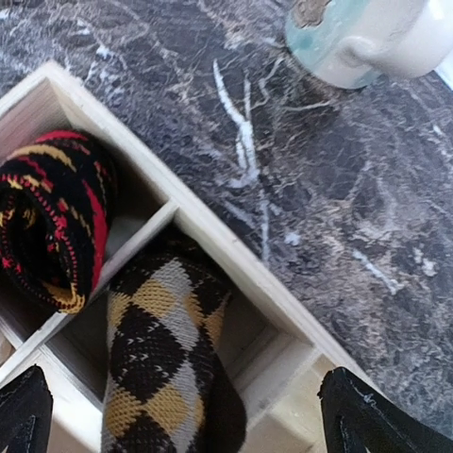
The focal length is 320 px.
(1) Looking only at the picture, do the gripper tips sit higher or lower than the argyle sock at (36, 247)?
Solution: lower
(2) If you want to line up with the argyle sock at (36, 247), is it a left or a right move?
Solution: left
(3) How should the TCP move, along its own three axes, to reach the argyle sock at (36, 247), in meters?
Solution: left 0.04m, up 0.04m, forward 0.01m
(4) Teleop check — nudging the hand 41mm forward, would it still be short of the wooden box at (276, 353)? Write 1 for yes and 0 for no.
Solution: 0
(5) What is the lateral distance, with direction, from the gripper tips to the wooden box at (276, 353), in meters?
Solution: right 0.04m
